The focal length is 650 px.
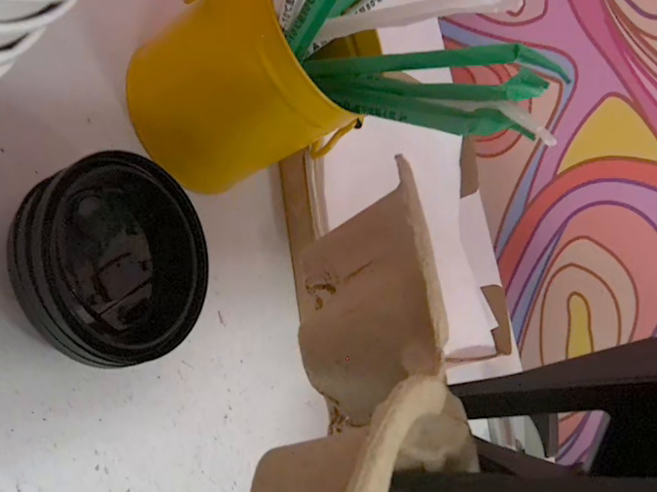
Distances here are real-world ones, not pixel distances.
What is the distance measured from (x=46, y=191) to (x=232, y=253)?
0.484 ft

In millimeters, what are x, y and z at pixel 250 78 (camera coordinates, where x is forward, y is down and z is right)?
(334, -75, -39)

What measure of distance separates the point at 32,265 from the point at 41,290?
1.0cm

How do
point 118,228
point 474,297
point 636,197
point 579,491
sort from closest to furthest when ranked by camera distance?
1. point 579,491
2. point 118,228
3. point 474,297
4. point 636,197

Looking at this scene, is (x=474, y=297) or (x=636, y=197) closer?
(x=474, y=297)

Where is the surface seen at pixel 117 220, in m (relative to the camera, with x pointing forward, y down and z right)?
(0.311, -0.010, -0.100)

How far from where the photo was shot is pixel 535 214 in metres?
0.78

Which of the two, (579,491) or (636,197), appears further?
(636,197)

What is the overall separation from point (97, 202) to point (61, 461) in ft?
0.37

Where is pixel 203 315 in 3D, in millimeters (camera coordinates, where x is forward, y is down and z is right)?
(379, 40, -73)

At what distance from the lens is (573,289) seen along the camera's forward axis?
0.75 meters

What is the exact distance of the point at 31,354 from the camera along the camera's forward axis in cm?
29.3

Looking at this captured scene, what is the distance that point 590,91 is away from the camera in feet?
2.43

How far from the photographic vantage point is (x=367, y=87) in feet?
1.13

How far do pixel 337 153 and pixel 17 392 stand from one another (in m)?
0.26

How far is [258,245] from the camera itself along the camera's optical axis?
43.2 centimetres

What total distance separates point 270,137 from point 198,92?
43 millimetres

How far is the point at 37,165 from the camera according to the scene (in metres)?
0.33

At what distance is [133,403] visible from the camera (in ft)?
1.07

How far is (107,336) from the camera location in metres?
0.29

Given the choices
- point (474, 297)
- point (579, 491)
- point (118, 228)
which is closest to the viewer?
point (579, 491)

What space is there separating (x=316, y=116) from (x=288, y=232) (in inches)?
5.24
